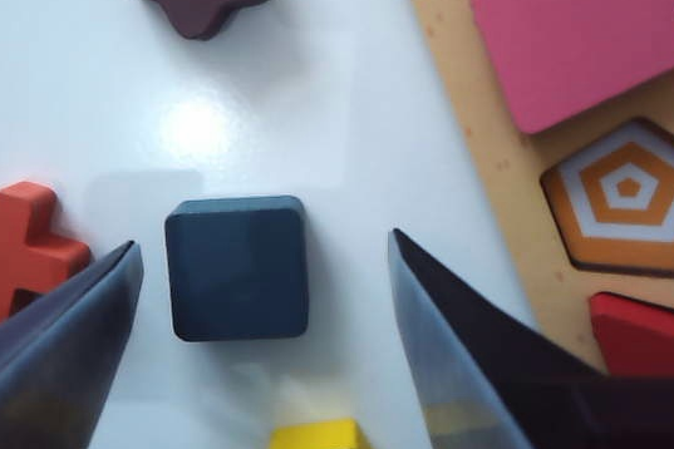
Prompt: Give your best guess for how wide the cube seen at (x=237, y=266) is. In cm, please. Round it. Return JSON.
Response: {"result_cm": 3}

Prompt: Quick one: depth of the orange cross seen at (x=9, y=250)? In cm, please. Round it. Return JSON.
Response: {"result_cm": 14}

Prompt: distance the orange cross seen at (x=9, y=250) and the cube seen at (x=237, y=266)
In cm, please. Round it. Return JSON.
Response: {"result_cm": 5}

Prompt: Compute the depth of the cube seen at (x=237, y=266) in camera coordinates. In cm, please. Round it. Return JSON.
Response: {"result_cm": 13}

